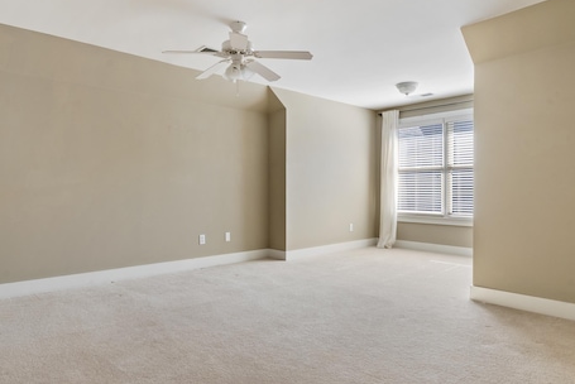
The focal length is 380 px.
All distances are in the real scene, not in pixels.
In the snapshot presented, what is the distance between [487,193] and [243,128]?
3254 millimetres

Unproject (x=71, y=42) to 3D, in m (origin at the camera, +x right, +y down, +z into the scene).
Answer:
(-2.11, -1.46, 3.52)

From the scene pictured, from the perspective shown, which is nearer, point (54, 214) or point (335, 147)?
point (54, 214)

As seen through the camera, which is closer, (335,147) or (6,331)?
(6,331)

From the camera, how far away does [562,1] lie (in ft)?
10.5

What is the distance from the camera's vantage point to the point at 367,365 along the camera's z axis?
8.03 ft

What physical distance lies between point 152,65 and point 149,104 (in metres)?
0.55

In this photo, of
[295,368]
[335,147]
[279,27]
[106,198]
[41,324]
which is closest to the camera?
[295,368]

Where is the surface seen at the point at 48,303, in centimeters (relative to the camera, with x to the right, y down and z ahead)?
(-225, 105, 338)

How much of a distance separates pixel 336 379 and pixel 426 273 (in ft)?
10.6

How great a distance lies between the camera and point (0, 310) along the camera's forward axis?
3.15 meters

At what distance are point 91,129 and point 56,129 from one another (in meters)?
0.37

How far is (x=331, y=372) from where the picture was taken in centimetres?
234

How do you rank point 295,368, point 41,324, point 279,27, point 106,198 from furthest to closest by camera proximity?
point 106,198
point 279,27
point 41,324
point 295,368

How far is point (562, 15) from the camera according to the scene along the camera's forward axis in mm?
3302

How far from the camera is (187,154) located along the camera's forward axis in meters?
5.03

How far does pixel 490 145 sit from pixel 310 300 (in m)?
2.27

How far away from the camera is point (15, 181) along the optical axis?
3.58 metres

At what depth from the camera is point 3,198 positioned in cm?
350

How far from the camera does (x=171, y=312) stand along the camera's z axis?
3302 mm

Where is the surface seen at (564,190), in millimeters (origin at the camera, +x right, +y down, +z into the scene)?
(2324, -17, 3581)

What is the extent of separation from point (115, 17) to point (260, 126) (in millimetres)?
3092

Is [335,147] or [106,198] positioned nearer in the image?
[106,198]
